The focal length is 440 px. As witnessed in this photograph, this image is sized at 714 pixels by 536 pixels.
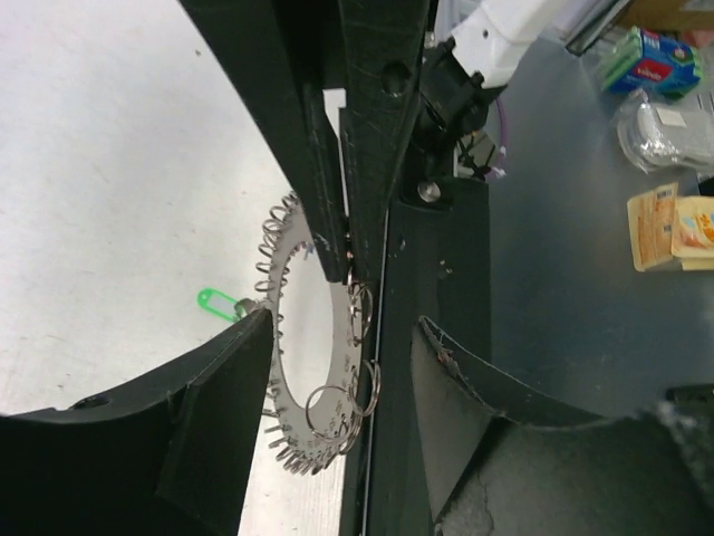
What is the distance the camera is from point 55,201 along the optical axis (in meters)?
0.447

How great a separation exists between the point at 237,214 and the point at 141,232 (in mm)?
101

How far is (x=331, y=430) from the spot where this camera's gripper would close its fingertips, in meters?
0.068

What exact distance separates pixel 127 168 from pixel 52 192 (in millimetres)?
76

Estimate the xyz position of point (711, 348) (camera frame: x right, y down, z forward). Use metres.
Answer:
(0.491, 0.104, 0.596)

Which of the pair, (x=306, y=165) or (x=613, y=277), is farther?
(x=613, y=277)

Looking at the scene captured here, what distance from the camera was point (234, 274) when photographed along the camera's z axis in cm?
46.9

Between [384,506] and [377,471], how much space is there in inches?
1.26

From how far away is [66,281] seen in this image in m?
0.426

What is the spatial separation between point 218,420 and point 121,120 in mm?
506

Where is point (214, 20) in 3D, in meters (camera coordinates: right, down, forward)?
(-0.033, -0.059, 0.101)

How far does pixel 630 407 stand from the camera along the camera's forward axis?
0.537m

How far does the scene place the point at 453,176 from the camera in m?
0.571

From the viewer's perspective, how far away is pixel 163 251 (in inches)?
18.02

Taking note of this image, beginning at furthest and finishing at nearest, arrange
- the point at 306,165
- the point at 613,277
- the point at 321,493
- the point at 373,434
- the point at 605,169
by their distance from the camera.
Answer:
the point at 605,169, the point at 613,277, the point at 373,434, the point at 321,493, the point at 306,165

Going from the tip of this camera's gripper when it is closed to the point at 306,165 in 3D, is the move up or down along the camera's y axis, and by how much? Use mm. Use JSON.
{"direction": "up", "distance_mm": 50}

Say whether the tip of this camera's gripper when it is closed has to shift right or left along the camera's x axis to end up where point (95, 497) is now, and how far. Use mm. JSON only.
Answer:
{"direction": "left", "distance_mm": 29}

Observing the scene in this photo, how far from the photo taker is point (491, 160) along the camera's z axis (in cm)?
60.0

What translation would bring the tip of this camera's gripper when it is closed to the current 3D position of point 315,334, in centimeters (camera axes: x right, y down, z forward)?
(-3.7, 4.8, 32.0)

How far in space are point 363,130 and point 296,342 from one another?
36.2 centimetres

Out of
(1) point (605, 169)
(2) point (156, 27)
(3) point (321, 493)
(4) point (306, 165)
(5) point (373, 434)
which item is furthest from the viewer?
(1) point (605, 169)

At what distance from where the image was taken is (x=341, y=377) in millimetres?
184

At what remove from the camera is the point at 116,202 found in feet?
1.515

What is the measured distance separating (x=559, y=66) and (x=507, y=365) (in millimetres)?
503

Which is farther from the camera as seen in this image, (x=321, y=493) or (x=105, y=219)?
(x=105, y=219)

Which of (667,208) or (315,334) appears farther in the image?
(667,208)

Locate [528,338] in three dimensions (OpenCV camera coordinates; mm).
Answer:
(212, 80, 533)
